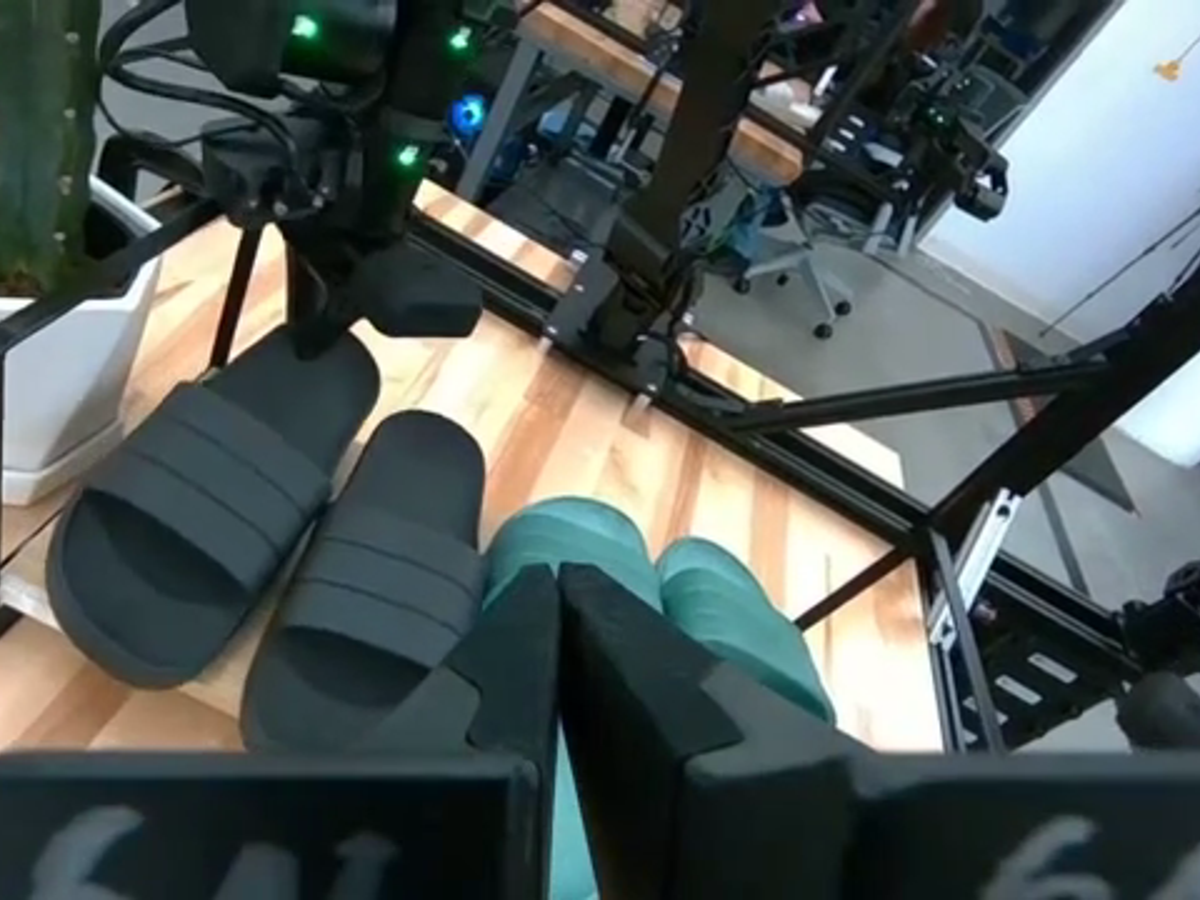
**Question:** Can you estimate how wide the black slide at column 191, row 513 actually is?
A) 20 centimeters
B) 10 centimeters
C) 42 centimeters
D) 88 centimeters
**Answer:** B)

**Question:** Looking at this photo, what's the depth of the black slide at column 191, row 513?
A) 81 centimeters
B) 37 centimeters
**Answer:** B)

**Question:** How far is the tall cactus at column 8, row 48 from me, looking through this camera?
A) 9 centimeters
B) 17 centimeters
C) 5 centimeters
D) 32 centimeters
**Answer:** D)

